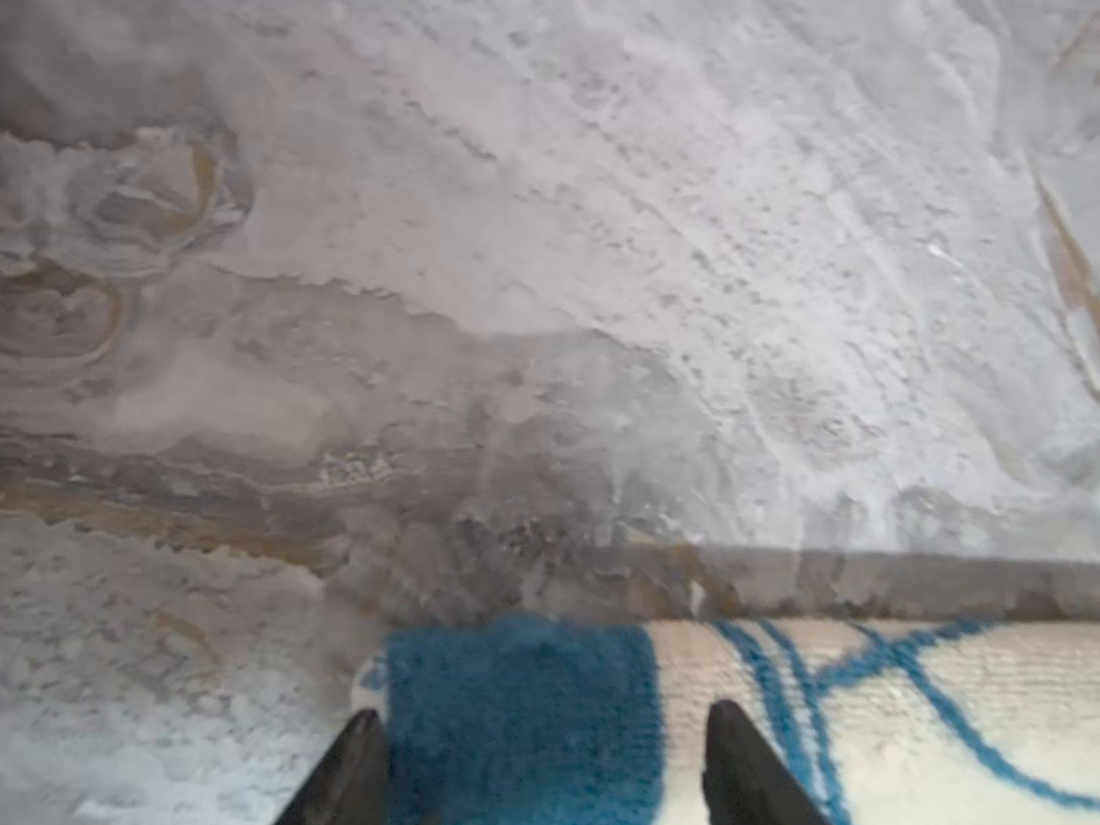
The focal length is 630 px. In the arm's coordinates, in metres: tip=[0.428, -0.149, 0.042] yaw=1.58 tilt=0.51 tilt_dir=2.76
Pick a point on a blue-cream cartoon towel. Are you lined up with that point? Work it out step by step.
Blue-cream cartoon towel: at (1087, 776)
Spot straight below the gripper: (508, 663)
Error right in the image ≈ 0.121 m
Error up in the image ≈ -0.028 m
Image right, in the arm's axes = (cos(yaw), sin(yaw)) = (cos(1.58), sin(1.58)) = (-0.009, 1.000)
Image up, in the arm's axes = (-sin(yaw), cos(yaw)) = (-1.000, -0.009)
Move = error right × image right + error up × image up = 0.121 × (-0.009, 1.000) + (-0.028) × (-1.000, -0.009) = (0.027, 0.121) m
New position = tip + move = (0.428, -0.149) + (0.027, 0.121) = (0.455, -0.028) m
Distance to move = √(0.027² + 0.121²) = 0.124 m
Lined up (within 0.02 m)? 0.124 ≥ 0.02, so no
